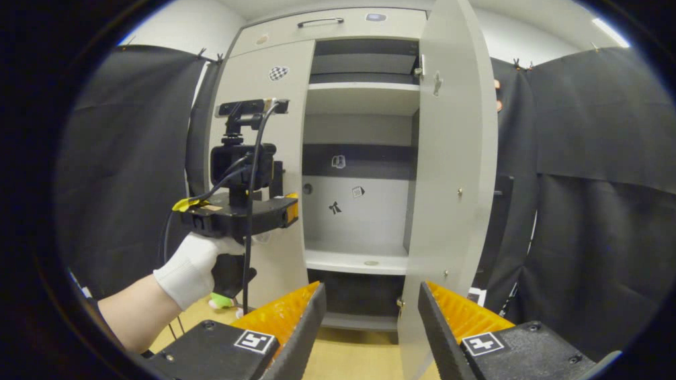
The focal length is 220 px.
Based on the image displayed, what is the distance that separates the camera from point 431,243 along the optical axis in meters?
0.256

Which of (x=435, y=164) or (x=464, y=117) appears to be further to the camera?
(x=435, y=164)

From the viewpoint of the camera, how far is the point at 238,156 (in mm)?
225

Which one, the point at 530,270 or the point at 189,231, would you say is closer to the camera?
the point at 189,231

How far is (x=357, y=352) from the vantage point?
1.625 feet

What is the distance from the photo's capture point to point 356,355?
48.2 centimetres

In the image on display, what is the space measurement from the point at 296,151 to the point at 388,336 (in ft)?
2.335

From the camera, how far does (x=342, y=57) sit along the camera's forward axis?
519 millimetres

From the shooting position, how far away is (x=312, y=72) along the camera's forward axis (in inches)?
26.20

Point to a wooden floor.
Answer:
(357, 372)

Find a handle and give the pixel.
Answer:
[320,21]

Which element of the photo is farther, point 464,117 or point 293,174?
point 293,174

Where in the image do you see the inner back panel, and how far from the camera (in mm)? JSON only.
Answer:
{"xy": [351, 205], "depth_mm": 774}

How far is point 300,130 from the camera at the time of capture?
1.373 ft

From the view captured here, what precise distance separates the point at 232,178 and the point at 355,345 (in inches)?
27.02

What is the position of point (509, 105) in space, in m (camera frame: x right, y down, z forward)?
(0.816, -0.510, 0.739)

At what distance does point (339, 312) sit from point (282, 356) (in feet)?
2.126

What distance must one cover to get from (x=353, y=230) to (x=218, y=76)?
740mm

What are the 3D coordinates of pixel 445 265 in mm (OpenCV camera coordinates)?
(107, 87, 186)

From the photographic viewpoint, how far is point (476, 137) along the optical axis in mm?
132
